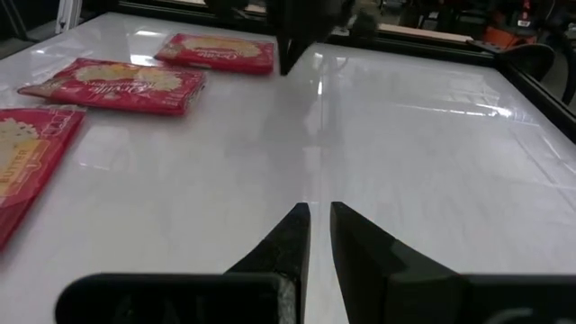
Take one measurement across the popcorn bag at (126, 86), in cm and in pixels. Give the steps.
Real size ≈ 15.5 cm
Edge pixels: (50, 78), (198, 94)
Apparent size = sqrt((198 - 50)^2 + (94 - 78)^2) = 149 px
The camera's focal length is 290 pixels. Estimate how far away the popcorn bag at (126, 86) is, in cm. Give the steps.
Depth = focal length * real size / apparent size = 290 * 15.5 / 149 = 30.2 cm
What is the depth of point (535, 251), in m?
0.234
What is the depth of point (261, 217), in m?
0.230
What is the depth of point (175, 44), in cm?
41.2
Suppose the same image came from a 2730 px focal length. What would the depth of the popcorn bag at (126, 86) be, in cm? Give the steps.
Depth = focal length * real size / apparent size = 2730 * 15.5 / 149 = 284.0 cm
